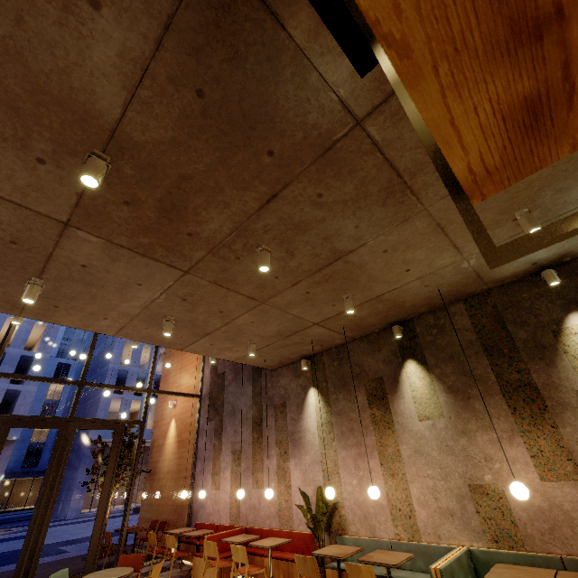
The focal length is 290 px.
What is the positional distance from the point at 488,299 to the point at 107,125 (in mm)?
6248

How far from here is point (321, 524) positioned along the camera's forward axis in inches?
229

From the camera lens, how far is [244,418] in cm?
902

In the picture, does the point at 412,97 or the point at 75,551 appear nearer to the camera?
the point at 412,97

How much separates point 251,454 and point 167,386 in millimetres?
6908

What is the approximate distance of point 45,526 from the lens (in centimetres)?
695

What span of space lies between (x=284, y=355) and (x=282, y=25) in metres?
6.81

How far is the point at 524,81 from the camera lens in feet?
1.60

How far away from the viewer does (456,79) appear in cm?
48

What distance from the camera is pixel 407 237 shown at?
13.0 feet

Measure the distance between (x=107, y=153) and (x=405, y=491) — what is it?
680cm

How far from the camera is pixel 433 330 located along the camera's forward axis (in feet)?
19.4

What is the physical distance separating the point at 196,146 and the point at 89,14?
1.02 meters

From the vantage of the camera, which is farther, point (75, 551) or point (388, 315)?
point (75, 551)

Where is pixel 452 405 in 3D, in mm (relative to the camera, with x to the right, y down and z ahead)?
(2959, 2123, 5246)

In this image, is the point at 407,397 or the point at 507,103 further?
the point at 407,397

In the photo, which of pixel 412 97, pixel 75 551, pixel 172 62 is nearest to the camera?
pixel 412 97

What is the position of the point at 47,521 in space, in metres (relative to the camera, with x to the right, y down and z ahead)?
(-5.85, 5.63, 7.00)

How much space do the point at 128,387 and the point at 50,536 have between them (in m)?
15.8

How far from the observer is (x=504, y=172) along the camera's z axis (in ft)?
2.11

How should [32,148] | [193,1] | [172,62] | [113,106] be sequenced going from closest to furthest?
[193,1] → [172,62] → [113,106] → [32,148]

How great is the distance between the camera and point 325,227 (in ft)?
12.1

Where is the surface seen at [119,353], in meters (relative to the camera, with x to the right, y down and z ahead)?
(-18.71, 7.14, 31.94)
